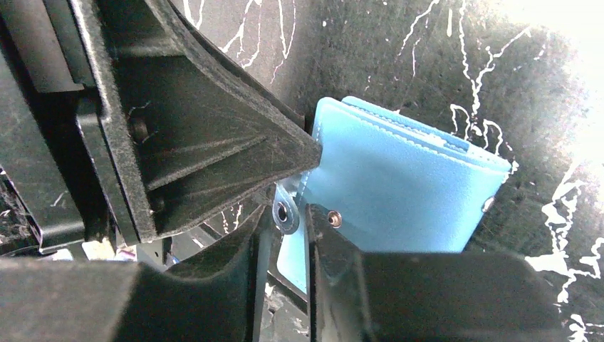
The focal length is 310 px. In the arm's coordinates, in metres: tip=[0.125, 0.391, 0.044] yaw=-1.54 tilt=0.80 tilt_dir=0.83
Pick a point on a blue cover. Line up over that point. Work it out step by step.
Blue cover: at (407, 181)
Where the gripper would land: (299, 203)
Offset right in the image ≈ 0.053 m
Offset up in the image ≈ 0.024 m
Image right, in the arm's axes = (cos(yaw), sin(yaw)) = (cos(-1.54), sin(-1.54)) = (0.031, -1.000)
Image up, in the arm's axes = (-sin(yaw), cos(yaw)) = (1.000, 0.031)
Move = offset right × image right + offset up × image up = 0.053 × (0.031, -1.000) + 0.024 × (1.000, 0.031) = (0.026, -0.052) m
Goal = tip + move = (0.125, 0.391) + (0.026, -0.052) = (0.151, 0.339) m
Distance to move = √(0.026² + (-0.052)²) = 0.058 m
Lined up already (within 0.02 m)? 0.058 ≥ 0.02, so no
